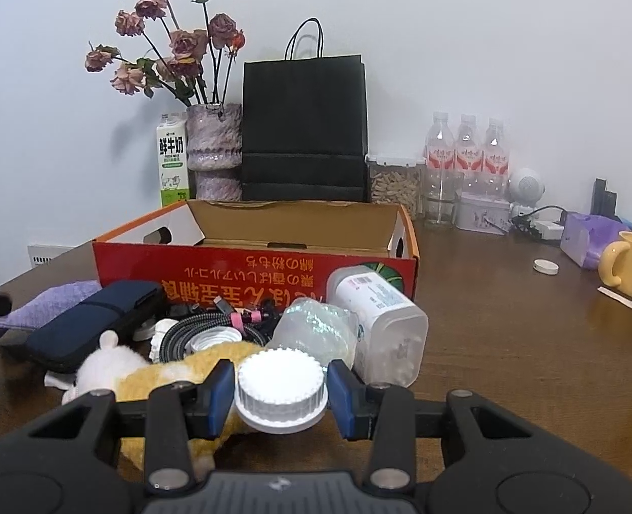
- For this image, determine the depth of the milk carton at (172, 162). Answer in m. Just the number.
= 0.831
- So how far away from us is the loose white cap at (546, 267) in this picture? Answer in m. Just the number.
= 0.482
- depth from camera for the navy pouch at (94, 324)
Answer in m. Just the number.
= 0.253
- Camera distance of the lilac cloth at (43, 306)? Answer in m. Just the number.
= 0.273
- Measured from the camera, is the black paper bag at (304, 127) farther than the point at (112, 318)? Answer yes or no.
= Yes
